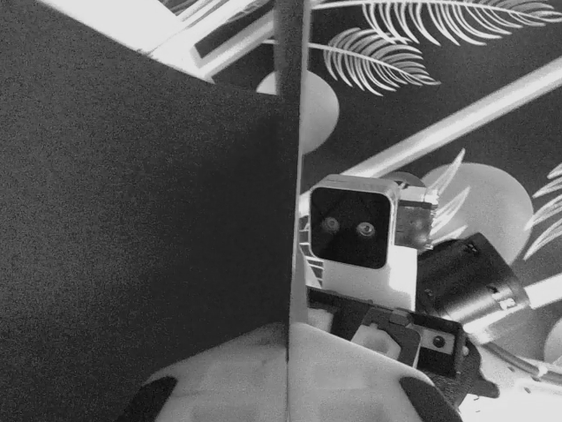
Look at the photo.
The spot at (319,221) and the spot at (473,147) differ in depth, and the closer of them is the spot at (319,221).
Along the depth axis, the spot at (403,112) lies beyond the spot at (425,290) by 42 centimeters.
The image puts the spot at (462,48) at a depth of 63 centimeters.
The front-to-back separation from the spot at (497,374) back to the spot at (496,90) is 33 centimeters.
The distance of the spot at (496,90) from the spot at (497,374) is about 52 centimeters.
